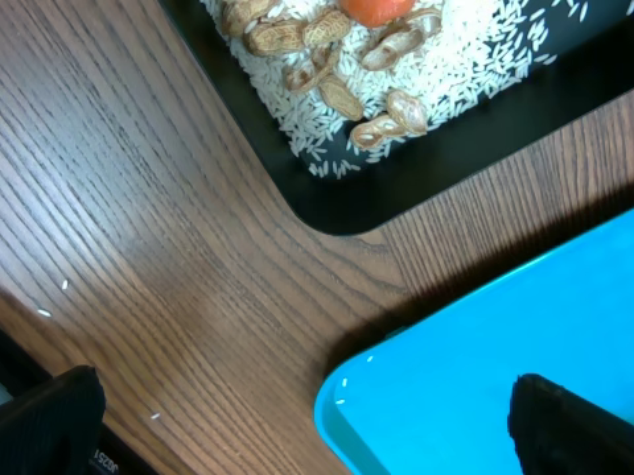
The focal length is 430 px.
How far forward until the jaws are level with the black tray at pixel (x=618, y=52)?
A) 11.6 centimeters B) 5.6 centimeters
A
Distance and direction, both horizontal and vertical, from the gripper's aim to the black tray at pixel (x=618, y=52)?
A) left: 12.5 centimeters, then down: 6.5 centimeters B) right: 12.5 centimeters, then up: 6.5 centimeters C) right: 12.5 centimeters, then down: 6.5 centimeters D) left: 12.5 centimeters, then up: 6.5 centimeters
B
